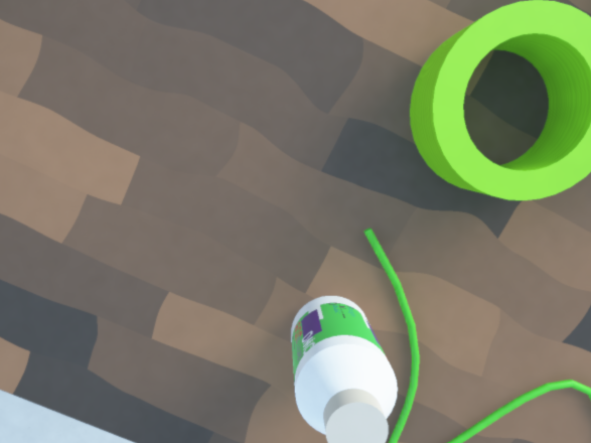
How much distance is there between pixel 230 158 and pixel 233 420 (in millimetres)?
193

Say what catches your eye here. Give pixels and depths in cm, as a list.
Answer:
- bottle (341, 377): 24.3 cm

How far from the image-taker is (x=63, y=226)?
323 mm

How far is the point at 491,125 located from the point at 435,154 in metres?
0.061

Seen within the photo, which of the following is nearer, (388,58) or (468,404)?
(388,58)

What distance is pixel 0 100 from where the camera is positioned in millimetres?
308

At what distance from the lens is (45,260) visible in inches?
12.85

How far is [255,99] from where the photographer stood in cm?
31.4

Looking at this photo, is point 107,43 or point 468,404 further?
point 468,404

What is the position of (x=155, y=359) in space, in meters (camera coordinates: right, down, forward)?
(-0.102, 0.100, 0.341)

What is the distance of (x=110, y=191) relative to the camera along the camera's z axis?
0.320 metres

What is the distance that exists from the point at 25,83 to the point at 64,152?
0.050m

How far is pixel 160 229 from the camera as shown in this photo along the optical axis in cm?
32.6

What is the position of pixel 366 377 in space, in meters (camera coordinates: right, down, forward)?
(0.037, 0.080, 0.245)

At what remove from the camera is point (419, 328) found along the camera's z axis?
1.131 ft

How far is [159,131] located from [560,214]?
0.922ft

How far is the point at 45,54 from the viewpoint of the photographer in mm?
305
